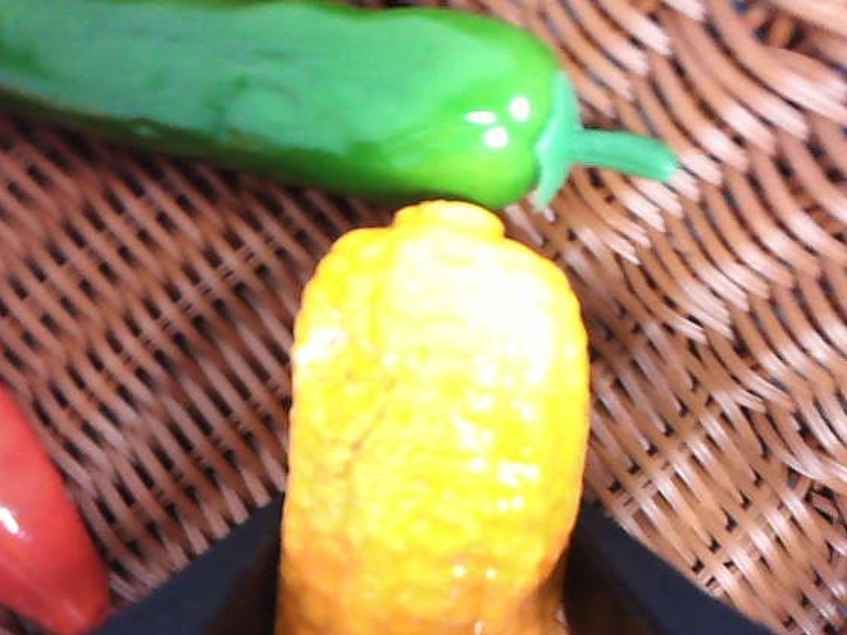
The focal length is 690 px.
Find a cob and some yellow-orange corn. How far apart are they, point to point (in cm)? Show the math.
Cob: pixel (429, 533), depth ≈ 8.6 cm
Yellow-orange corn: pixel (437, 464), depth ≈ 8.6 cm
Offset across the image ≈ 0.9 cm
Depth offset = 8.6 - 8.6 = 0.0 cm
Straight-line distance = sqrt(offset across the image^2 + depth offset^2) = sqrt(0.9^2 + 0.0^2) = 0.9 cm
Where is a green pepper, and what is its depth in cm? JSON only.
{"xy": [263, 83], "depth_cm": 11.5}
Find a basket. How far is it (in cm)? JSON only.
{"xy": [719, 359], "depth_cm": 13.9}
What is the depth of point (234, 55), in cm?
11.6
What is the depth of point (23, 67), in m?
0.121
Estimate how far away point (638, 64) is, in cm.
11.6
